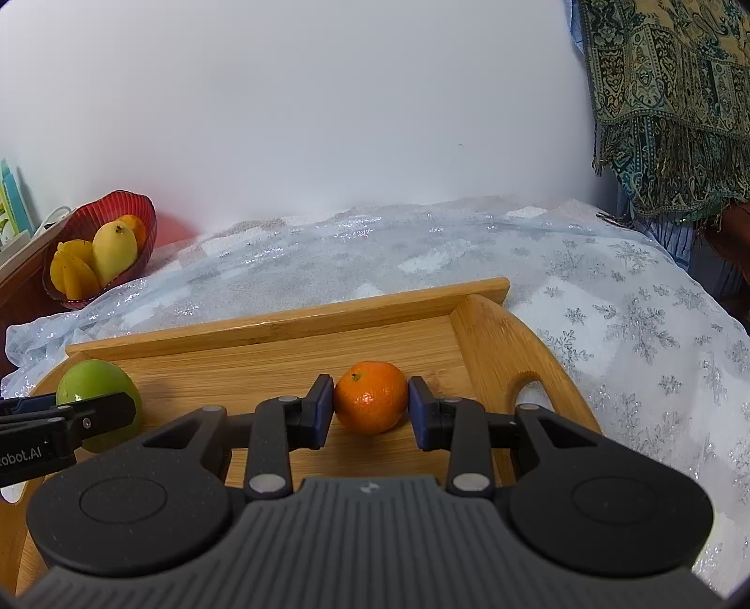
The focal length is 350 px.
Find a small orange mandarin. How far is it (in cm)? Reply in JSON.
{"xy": [371, 395], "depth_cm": 13.1}
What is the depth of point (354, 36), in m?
0.389
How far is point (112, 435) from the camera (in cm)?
14.7
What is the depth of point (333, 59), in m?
0.410
